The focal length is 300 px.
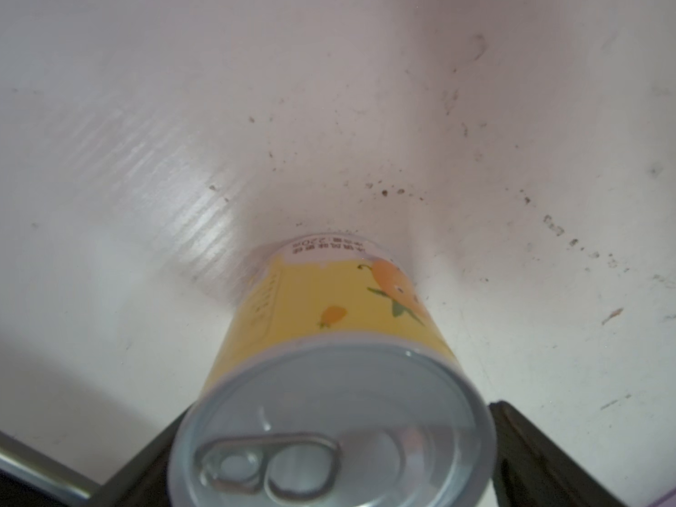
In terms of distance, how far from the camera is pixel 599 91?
104 mm

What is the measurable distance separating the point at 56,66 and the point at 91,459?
0.495 feet

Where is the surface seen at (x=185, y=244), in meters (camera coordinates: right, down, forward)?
(-0.055, -0.003, 0.112)

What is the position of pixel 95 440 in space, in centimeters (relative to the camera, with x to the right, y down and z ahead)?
(-10.7, 7.7, 14.1)

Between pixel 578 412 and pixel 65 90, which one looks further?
pixel 578 412

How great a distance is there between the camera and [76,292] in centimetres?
11.6

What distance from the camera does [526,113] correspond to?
0.344ft

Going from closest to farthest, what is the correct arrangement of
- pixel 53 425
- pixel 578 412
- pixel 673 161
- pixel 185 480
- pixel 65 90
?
pixel 185 480 < pixel 65 90 < pixel 673 161 < pixel 53 425 < pixel 578 412

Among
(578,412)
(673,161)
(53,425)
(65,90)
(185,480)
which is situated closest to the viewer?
(185,480)

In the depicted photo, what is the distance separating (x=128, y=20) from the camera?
0.088 meters

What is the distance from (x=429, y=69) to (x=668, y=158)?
0.344ft

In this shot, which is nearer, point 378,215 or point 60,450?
point 378,215

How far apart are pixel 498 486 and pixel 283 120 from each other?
122mm

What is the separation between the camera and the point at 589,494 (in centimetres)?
6.0

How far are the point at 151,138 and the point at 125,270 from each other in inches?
1.82

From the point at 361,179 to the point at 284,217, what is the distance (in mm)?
30

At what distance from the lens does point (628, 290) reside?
5.34 inches

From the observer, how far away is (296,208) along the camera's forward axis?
0.111m

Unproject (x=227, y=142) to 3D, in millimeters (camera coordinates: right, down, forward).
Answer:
(-36, -34, 101)

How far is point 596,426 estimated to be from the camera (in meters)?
0.167

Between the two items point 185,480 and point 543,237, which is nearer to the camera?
point 185,480

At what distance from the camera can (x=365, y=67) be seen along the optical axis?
0.096 m

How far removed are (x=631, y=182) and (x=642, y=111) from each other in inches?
0.99
